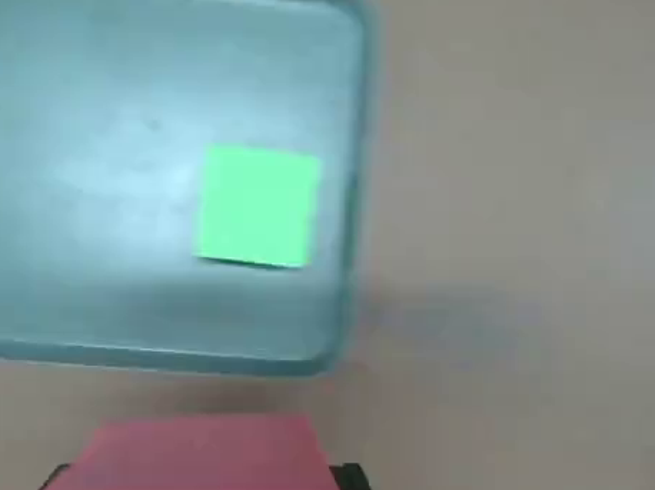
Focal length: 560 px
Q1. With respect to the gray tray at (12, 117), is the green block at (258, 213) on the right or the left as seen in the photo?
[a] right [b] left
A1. a

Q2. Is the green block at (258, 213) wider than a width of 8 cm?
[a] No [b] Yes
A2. a

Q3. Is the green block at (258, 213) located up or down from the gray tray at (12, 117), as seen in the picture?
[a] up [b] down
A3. b

